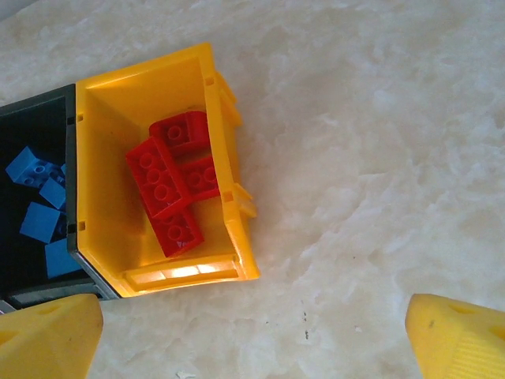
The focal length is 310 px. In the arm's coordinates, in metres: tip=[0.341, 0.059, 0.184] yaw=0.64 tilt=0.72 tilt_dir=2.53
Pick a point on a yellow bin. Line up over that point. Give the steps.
Yellow bin: at (223, 146)
Where the gripper would land: (308, 281)
Gap right in the picture ≈ -0.048 m
Gap up in the picture ≈ 0.095 m
Picture right, in the arm's axes = (cos(yaw), sin(yaw)) = (cos(0.64), sin(0.64)) = (0.802, 0.597)
Picture up, in the arm's axes = (-sin(yaw), cos(yaw)) = (-0.597, 0.802)
Move = gap right × picture right + gap up × picture up = -0.048 × (0.802, 0.597) + 0.095 × (-0.597, 0.802) = (-0.095, 0.048) m
New position = tip + move = (0.341, 0.059) + (-0.095, 0.048) = (0.246, 0.107) m
Length of the move = √((-0.095)² + 0.048²) = 0.106 m
Lined up before moving (within 0.02 m)? 0.106 ≥ 0.02, so no
